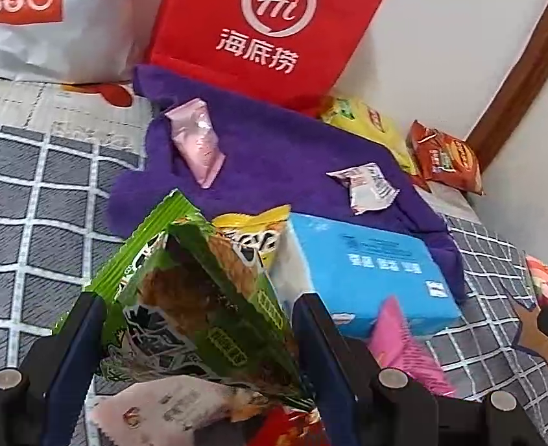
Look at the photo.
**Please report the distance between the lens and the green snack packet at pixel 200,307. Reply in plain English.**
Close to 10 cm.

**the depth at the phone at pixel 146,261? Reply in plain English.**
This photo doesn't show any phone.

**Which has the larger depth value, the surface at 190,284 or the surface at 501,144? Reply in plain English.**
Farther: the surface at 501,144

